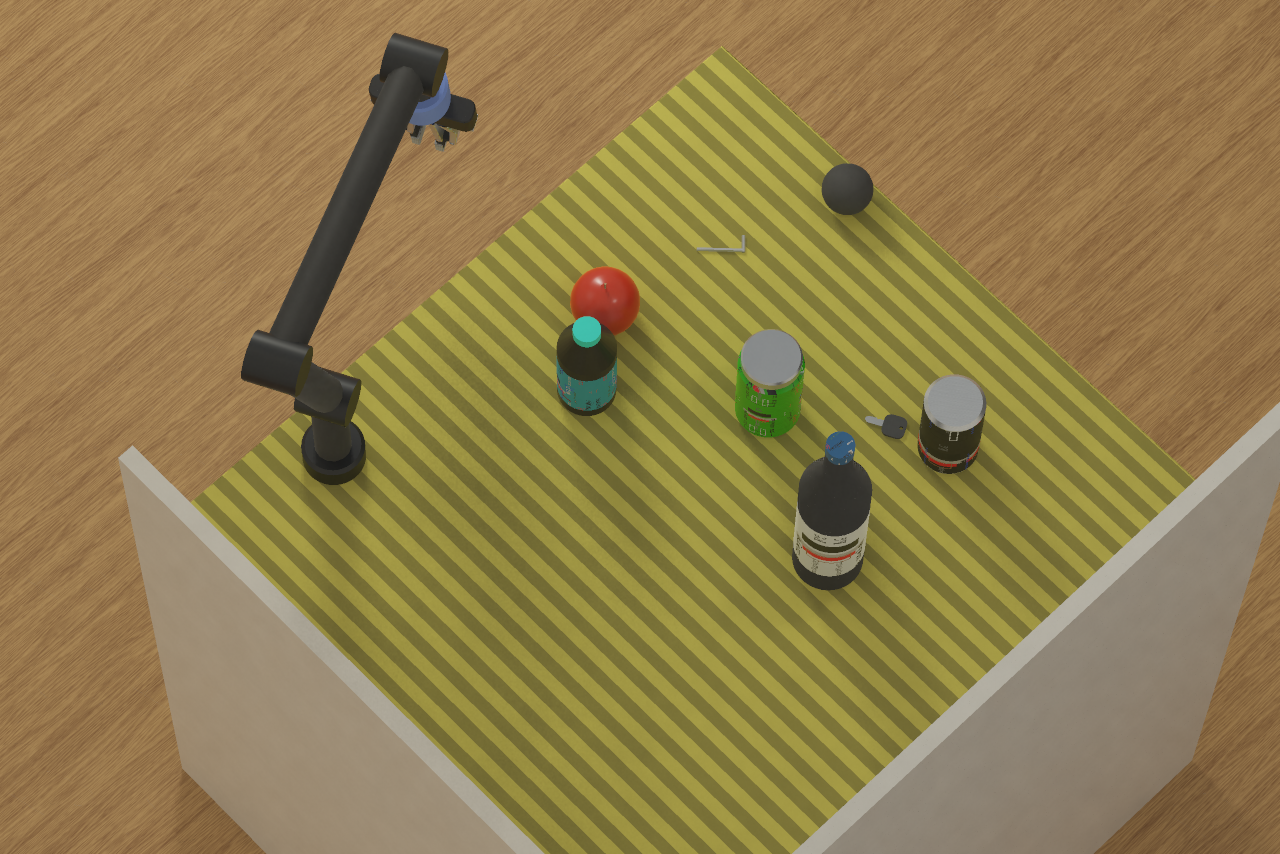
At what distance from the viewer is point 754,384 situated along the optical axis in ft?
17.958

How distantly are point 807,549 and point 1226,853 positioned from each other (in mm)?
970

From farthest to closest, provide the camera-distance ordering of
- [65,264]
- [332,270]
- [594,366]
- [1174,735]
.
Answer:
[65,264], [1174,735], [594,366], [332,270]

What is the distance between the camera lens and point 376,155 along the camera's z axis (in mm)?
5207

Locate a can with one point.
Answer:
[951, 424]

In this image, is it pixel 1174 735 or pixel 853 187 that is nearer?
pixel 853 187

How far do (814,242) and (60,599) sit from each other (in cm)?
114.8

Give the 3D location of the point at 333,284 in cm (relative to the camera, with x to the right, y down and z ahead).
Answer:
(-30.3, -14.1, 514.7)

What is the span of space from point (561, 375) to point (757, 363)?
0.217 m

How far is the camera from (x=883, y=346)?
563.2 centimetres

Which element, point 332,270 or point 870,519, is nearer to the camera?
point 332,270

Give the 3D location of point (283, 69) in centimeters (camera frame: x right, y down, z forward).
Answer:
(-45.0, -45.2, 656.9)

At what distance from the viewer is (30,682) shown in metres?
6.235

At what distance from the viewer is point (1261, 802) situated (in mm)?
6191

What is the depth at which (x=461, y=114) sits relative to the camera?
540.4 cm

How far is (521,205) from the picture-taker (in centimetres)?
649.7

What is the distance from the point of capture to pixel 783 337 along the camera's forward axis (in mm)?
5483

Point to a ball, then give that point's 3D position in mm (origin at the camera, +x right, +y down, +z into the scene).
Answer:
(847,189), at (225, -258, 5648)

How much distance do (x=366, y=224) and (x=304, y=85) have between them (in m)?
0.211
